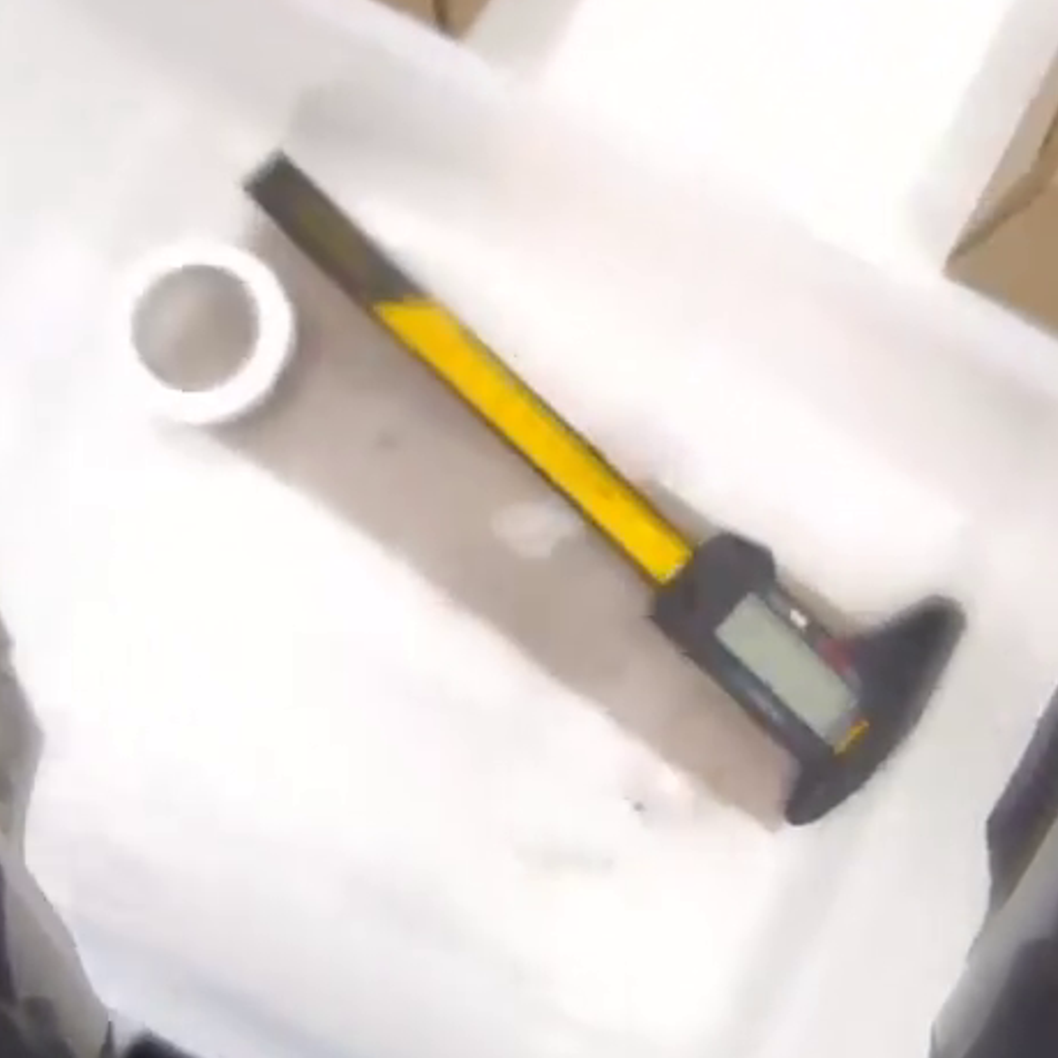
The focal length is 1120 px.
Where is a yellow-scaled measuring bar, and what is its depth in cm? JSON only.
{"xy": [305, 215], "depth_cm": 30.7}
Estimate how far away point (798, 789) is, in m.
0.293
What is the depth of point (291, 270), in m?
0.312
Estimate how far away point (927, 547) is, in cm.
31.1
